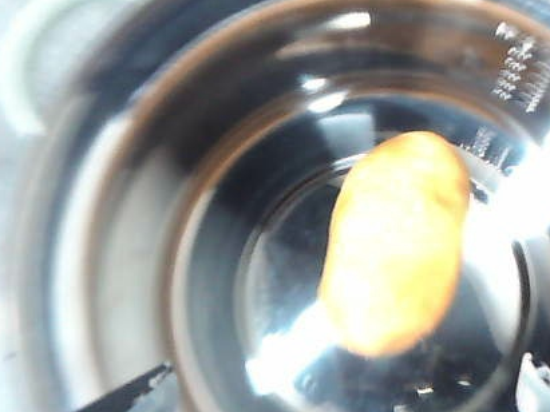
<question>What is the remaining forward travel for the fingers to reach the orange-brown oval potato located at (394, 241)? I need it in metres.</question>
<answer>0.074</answer>
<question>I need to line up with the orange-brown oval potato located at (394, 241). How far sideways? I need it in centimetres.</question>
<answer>right 1.2</answer>
